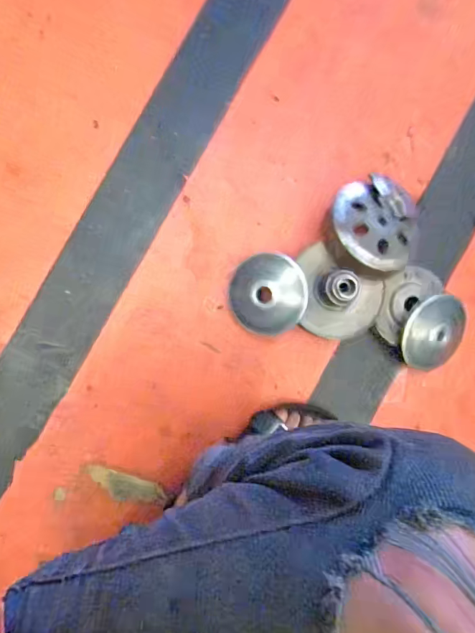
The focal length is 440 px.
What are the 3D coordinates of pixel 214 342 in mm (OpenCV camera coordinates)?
(-34, 38, 637)

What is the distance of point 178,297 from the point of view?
628mm

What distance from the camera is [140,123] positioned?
61.8cm

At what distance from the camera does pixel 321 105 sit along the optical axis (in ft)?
2.135

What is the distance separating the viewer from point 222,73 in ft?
2.058

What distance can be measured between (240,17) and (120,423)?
605mm

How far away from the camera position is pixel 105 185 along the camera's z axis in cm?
61.7

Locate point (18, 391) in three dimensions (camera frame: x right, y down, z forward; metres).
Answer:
(-0.304, 0.104, 0.606)

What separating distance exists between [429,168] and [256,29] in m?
0.323

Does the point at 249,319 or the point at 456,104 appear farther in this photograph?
the point at 456,104

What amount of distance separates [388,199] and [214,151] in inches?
9.95

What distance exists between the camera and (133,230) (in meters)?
0.623

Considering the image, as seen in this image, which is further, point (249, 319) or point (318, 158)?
point (318, 158)

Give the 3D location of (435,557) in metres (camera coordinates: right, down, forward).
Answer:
(0.066, 0.080, 0.145)

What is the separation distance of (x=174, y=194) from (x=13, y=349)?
312mm

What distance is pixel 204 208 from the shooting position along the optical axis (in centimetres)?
63.3

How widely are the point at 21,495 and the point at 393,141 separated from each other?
74.5cm

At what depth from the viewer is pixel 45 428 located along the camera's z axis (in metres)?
0.616

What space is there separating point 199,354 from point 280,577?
0.476m

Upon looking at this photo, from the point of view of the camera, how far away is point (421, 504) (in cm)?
15.6
